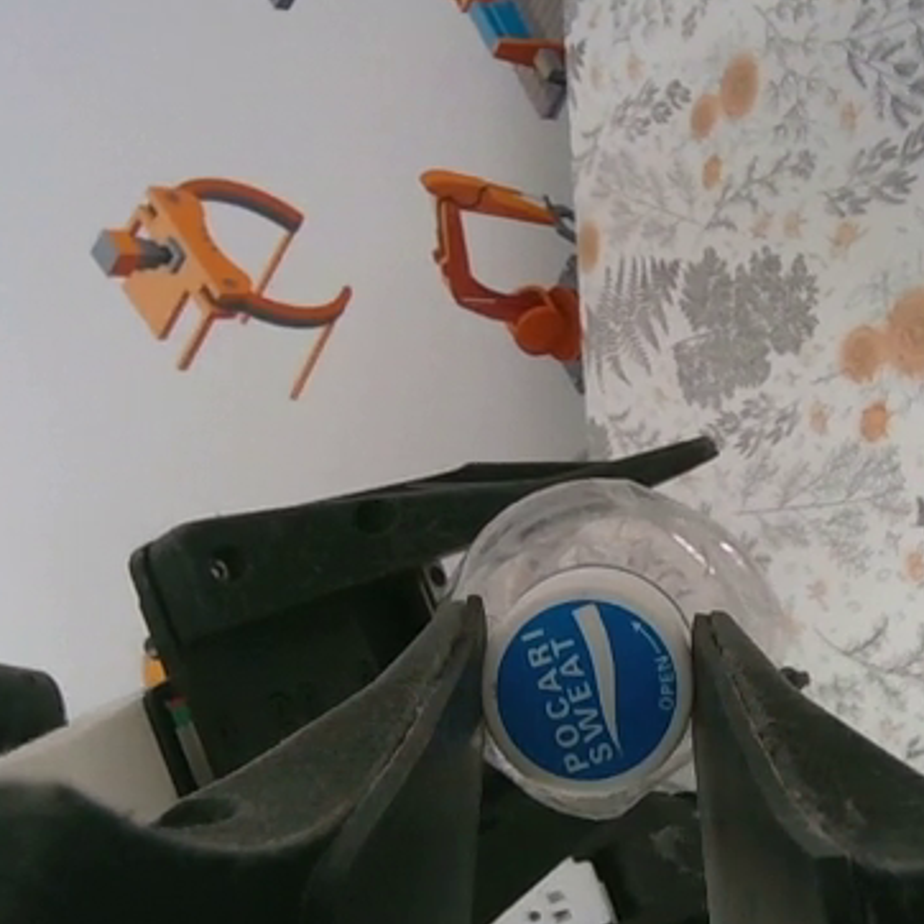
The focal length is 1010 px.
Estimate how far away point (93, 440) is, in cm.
71.8
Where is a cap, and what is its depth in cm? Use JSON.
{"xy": [590, 649], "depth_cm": 13.4}
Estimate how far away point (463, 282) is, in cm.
86.0
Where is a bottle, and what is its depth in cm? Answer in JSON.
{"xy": [590, 578], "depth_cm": 13.5}
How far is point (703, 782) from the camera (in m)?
0.124
